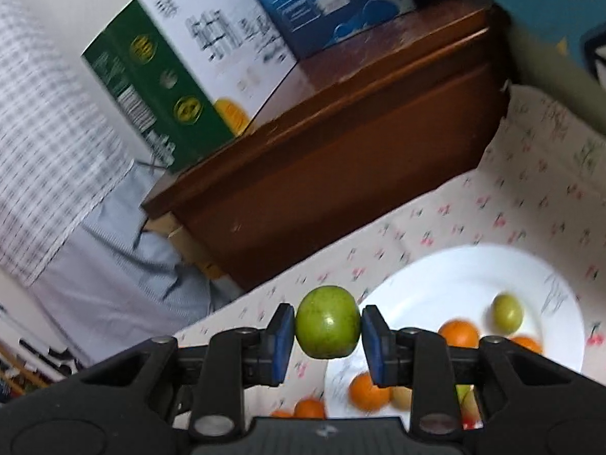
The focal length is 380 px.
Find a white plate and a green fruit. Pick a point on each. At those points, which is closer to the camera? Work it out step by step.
White plate: pixel (457, 282), depth ≈ 30.9 cm
Green fruit: pixel (329, 324), depth ≈ 13.3 cm
Compare the depths: 13.3 < 30.9
Closer to the camera: green fruit
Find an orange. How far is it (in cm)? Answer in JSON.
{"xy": [369, 398], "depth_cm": 25.0}
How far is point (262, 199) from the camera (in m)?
0.459
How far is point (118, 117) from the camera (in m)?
0.811
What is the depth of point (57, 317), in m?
0.624
